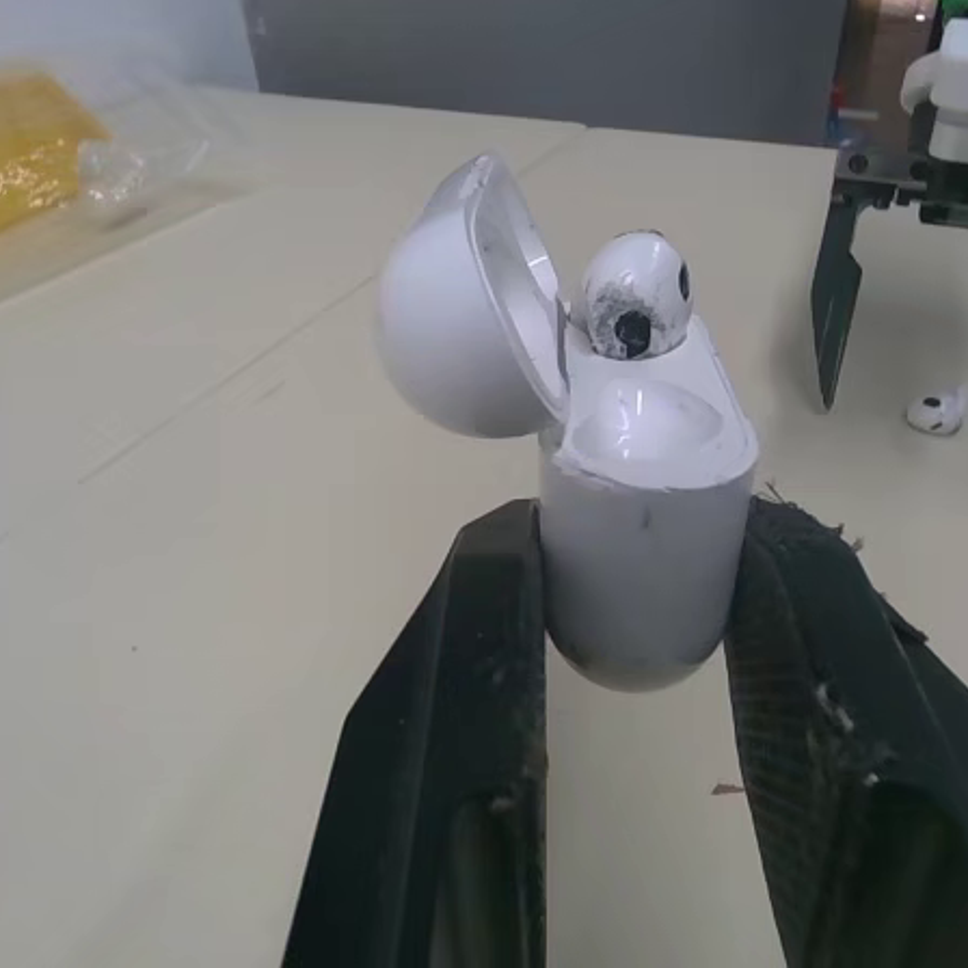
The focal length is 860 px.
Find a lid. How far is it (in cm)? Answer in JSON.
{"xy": [472, 320], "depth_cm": 7.1}
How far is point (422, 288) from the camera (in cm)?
7.1
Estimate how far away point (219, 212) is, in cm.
46.7
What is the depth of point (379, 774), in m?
0.061
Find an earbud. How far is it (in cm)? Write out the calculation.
Position in the image: (636, 275)
Edges: (637, 232), (637, 357)
Apparent size = 357 − 232 = 125 px
Real size ≈ 1.3 cm
Distance from the camera = focal length × real size / apparent size = 860 × 1.3 / 125 = 8.9 cm
